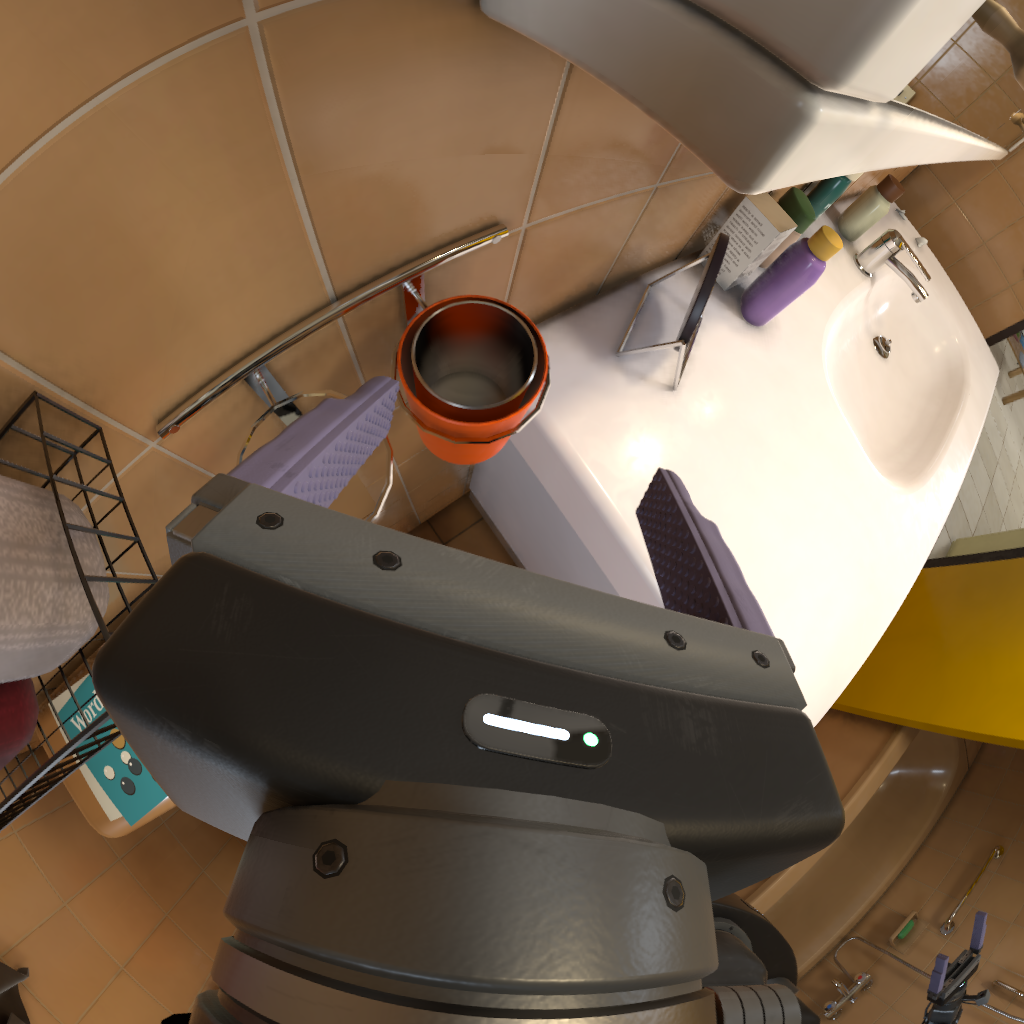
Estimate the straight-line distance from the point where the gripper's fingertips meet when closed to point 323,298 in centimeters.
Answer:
16.3

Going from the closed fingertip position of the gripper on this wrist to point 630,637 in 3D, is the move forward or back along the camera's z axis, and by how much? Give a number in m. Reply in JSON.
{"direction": "back", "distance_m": 0.112}

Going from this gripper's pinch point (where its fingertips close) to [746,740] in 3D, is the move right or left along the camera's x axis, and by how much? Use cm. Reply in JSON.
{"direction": "right", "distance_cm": 3.1}

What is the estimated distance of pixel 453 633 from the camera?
61 millimetres

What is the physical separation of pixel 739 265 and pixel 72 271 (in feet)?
2.065

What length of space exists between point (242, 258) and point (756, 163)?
8.30 inches

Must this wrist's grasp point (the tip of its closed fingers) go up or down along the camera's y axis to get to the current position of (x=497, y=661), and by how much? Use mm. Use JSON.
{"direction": "down", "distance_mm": 46}

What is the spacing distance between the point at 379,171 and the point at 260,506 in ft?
0.637

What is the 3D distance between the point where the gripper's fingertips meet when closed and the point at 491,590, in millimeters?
120

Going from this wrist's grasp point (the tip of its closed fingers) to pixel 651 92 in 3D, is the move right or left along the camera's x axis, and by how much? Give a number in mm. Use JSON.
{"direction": "right", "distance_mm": 36}

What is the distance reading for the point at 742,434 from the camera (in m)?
0.485

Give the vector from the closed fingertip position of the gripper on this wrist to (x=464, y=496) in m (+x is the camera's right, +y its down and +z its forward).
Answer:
(-0.143, -0.019, 1.132)

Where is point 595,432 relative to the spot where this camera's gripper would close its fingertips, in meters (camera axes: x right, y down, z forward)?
(0.081, -0.055, 0.272)

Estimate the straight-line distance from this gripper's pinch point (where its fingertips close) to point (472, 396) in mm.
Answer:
188

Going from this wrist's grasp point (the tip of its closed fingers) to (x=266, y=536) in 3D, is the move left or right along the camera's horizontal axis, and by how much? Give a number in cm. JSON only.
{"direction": "left", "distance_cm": 4.3}

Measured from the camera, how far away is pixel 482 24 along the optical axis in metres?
0.111

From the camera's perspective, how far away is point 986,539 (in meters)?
1.413

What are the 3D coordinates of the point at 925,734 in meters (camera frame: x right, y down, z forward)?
(1.651, 0.888, 1.124)

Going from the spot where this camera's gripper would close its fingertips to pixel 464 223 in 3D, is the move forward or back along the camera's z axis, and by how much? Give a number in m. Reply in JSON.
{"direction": "forward", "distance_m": 0.065}

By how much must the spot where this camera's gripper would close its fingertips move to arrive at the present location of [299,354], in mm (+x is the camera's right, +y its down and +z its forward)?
(-146, -79, 84)
